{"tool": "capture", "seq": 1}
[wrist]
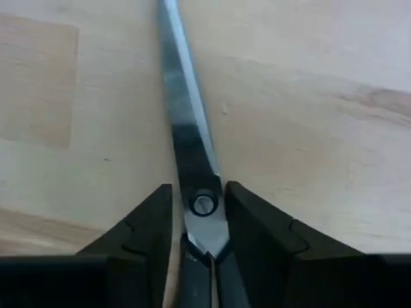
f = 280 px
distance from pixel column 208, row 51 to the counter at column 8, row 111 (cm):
6.9
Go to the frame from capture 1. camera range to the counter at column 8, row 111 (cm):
8.6
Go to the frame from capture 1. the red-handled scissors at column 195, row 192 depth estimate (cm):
9.3
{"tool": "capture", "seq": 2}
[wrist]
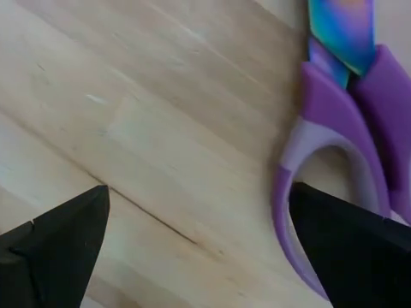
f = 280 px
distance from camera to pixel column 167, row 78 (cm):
10.3
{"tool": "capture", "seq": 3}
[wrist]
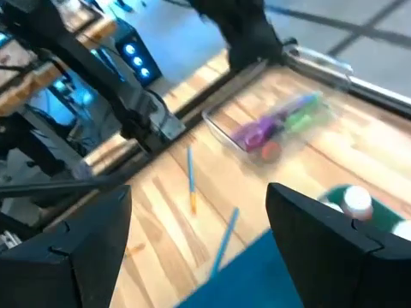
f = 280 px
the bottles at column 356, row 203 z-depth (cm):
35.7
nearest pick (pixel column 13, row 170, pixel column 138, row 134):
pixel column 138, row 134
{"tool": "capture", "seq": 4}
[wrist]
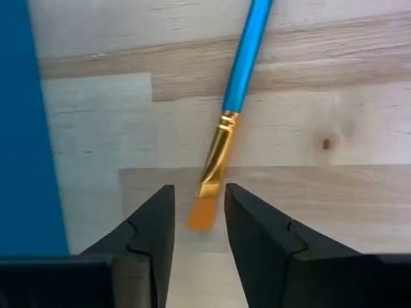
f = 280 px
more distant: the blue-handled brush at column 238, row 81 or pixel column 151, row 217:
blue-handled brush at column 238, row 81
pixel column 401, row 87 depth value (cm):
11.9
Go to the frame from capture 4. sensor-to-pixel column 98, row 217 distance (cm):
14.3
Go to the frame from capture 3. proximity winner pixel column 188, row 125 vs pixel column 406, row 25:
pixel column 188, row 125
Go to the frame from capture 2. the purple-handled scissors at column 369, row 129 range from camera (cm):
9.8
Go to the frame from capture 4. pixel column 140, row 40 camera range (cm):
12.0
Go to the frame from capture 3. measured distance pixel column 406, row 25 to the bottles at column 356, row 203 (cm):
199.9
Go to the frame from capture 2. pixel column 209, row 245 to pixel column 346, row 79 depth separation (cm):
4.6
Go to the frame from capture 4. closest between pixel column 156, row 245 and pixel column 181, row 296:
pixel column 156, row 245
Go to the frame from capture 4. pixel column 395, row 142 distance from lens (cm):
12.4
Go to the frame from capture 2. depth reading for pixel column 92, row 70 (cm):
10.5
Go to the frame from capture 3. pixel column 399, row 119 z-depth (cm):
51.6
